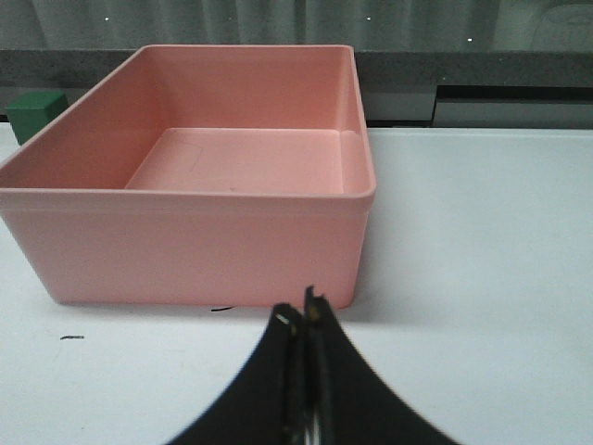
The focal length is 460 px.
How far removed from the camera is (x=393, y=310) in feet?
1.07

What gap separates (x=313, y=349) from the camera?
89 millimetres

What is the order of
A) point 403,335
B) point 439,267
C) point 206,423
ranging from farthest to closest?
point 439,267 > point 403,335 > point 206,423

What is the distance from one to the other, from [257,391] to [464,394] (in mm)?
238

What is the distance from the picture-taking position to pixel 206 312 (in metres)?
0.33

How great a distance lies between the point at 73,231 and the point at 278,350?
0.24m

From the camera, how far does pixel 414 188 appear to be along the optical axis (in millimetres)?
458

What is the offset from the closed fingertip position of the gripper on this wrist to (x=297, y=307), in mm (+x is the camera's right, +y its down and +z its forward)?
(0, 35, 202)

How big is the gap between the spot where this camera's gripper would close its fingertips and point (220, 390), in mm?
183

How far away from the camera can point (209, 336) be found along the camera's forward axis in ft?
1.02

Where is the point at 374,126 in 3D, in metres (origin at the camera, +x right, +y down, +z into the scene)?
(0.105, -0.110, 0.589)

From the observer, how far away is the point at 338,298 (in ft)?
1.04

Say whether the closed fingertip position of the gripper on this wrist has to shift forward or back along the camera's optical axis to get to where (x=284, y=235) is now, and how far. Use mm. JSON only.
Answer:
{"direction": "forward", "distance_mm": 165}

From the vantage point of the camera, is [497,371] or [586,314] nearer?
[497,371]

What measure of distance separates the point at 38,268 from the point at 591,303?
38.8cm

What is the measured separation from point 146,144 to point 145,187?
76 millimetres

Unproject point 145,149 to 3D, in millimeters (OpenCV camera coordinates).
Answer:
(-166, -69, 511)

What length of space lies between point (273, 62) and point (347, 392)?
49.3cm

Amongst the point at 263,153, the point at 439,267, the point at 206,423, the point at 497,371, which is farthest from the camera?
the point at 263,153

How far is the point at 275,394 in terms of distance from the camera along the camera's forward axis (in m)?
0.07

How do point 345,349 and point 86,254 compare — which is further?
point 86,254

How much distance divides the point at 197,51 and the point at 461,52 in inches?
11.70

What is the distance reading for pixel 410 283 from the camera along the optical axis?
0.35 meters

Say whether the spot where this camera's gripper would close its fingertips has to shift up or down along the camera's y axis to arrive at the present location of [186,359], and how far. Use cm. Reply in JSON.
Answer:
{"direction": "down", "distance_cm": 6.3}

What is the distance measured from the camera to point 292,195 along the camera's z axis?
0.864ft

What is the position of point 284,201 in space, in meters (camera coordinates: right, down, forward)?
(-0.005, -0.006, 0.265)

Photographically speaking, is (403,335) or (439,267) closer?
(403,335)
